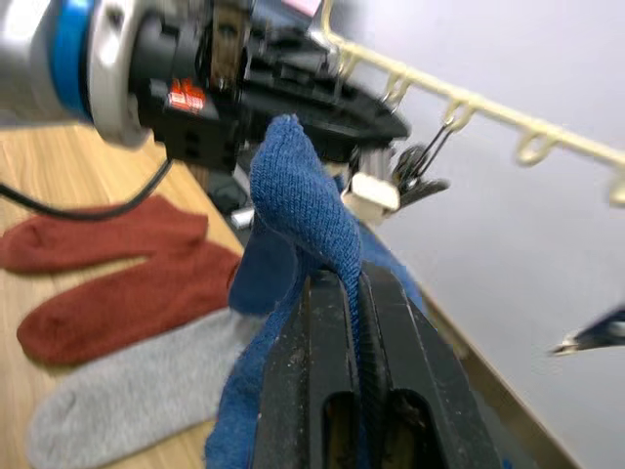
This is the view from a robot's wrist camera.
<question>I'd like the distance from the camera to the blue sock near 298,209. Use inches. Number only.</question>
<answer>3.7</answer>
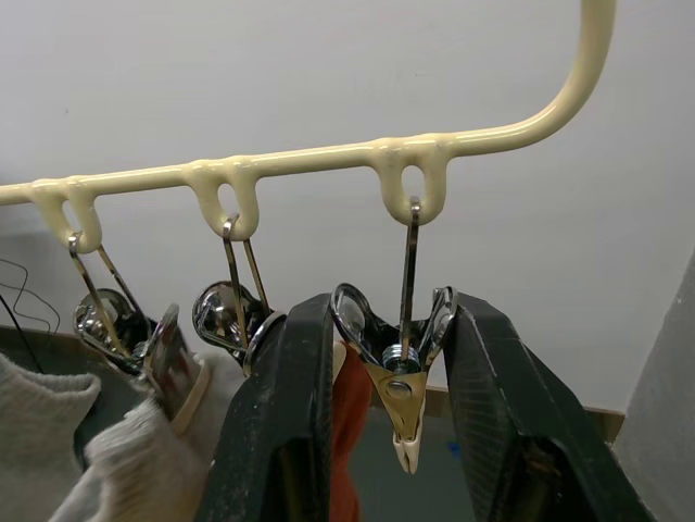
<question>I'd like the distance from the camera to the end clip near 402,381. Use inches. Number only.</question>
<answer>3.6</answer>
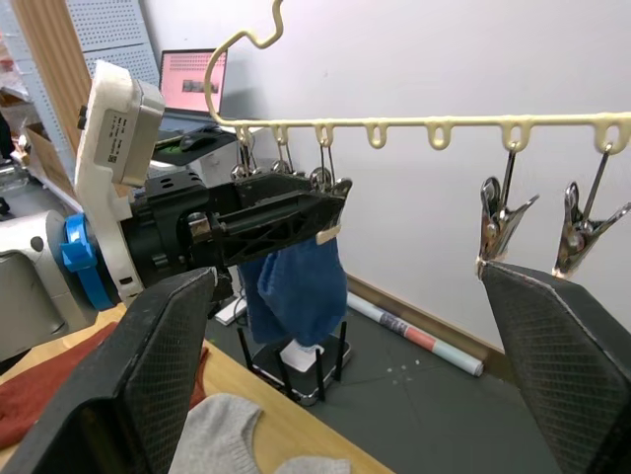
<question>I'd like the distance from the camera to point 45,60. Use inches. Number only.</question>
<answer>16.0</answer>
